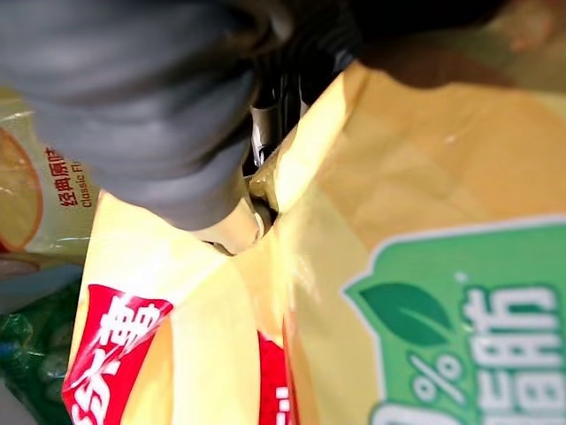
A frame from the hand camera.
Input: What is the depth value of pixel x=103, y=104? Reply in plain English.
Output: About 1.5 in.
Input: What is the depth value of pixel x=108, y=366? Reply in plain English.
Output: About 4.0 in.
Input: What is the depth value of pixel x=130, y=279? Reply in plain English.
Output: About 4.1 in.
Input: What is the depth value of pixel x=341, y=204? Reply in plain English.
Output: About 2.5 in.
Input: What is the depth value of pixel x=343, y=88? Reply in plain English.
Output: About 2.8 in.
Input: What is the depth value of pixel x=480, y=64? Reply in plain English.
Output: About 2.3 in.
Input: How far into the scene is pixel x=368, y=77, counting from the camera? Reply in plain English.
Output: Roughly 2.8 in.
